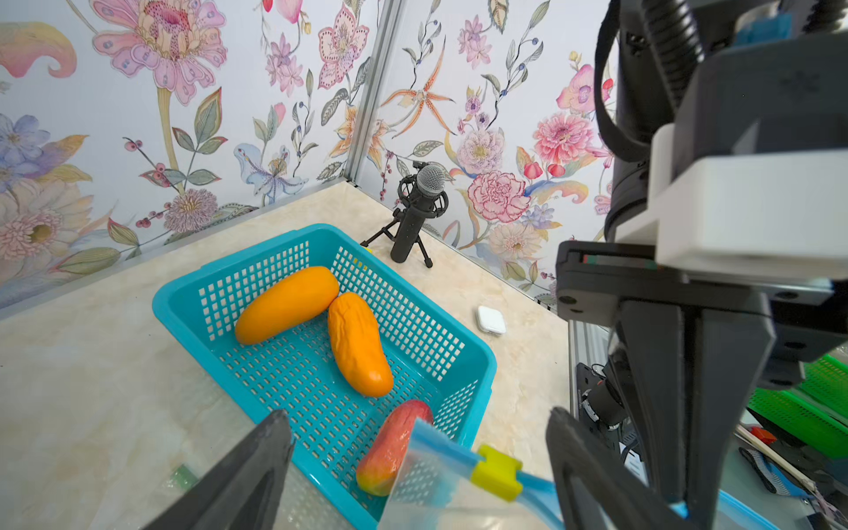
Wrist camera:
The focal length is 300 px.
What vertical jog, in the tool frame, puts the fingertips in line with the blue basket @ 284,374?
217 millimetres down
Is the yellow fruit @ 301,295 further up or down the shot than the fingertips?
up
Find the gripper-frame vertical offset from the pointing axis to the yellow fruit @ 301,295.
140 millimetres down
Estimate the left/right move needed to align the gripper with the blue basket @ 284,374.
179 millimetres to the left
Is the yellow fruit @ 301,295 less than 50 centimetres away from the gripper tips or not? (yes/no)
yes
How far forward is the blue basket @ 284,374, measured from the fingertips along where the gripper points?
223 millimetres
